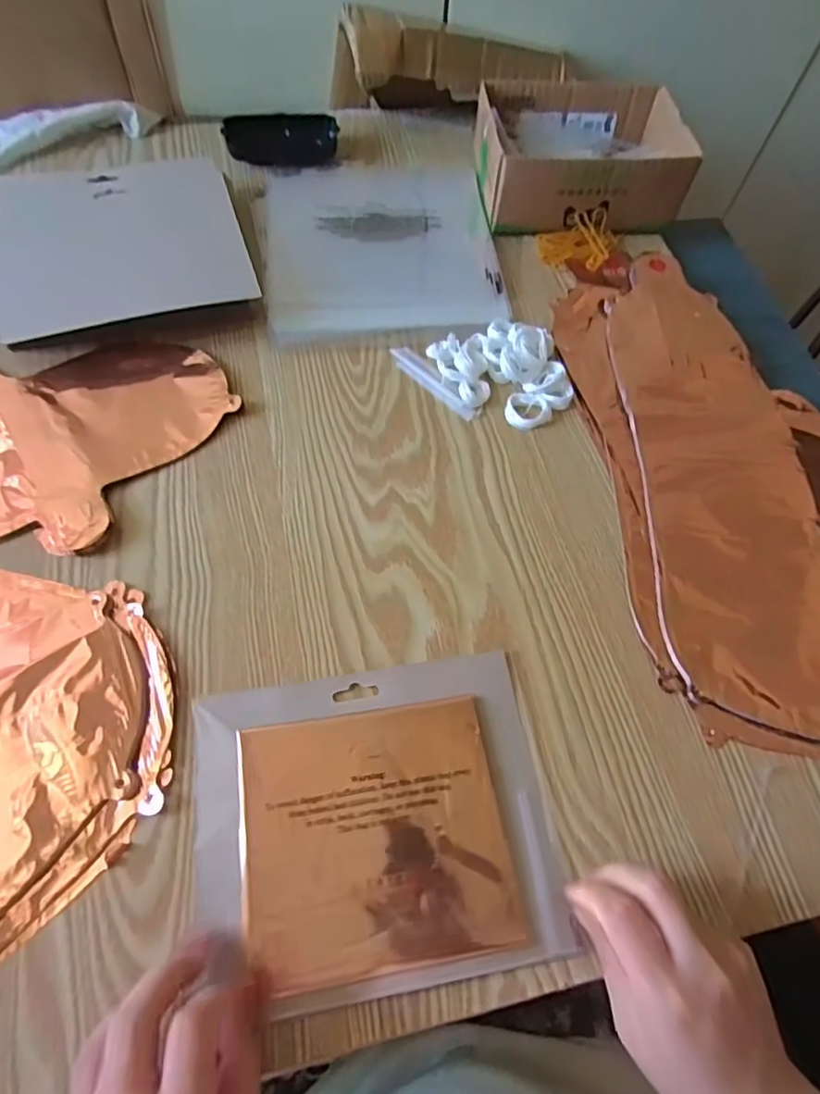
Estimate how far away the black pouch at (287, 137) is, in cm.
59.8
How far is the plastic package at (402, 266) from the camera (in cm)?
55.5
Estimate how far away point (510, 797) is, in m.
0.330
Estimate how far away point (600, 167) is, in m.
0.538
